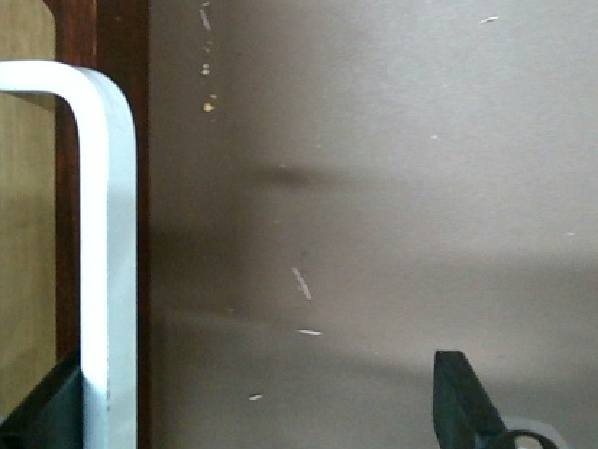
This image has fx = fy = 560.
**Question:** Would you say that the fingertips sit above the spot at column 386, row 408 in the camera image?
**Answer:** yes

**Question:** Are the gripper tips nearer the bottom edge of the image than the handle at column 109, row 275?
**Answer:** yes

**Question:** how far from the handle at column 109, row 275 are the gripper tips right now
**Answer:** roughly 5.9 centimeters

